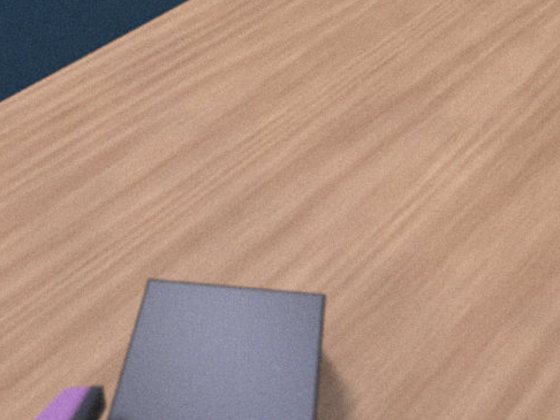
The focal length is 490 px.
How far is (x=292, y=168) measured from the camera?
0.194m

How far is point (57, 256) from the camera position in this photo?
17.8 cm

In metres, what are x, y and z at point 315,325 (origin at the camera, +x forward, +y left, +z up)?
(0.113, -0.008, -0.027)

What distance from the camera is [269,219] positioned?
182mm

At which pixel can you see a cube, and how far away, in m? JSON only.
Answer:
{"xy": [217, 387], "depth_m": 0.107}

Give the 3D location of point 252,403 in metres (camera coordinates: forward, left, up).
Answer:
(0.105, 0.006, -0.041)

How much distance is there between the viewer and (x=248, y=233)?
0.587ft

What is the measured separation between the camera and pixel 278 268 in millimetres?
171

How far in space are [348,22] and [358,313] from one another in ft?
0.496

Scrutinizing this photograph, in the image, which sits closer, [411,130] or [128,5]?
[411,130]

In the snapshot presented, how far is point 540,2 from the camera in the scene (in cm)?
24.4

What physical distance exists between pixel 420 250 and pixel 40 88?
18.0cm

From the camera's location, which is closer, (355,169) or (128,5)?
(355,169)

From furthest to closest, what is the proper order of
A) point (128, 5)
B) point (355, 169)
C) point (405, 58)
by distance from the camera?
point (128, 5), point (405, 58), point (355, 169)

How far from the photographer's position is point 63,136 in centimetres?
20.9

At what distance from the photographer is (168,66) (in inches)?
9.04

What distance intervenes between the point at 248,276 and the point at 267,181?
0.041 m

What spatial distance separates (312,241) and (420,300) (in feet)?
0.138
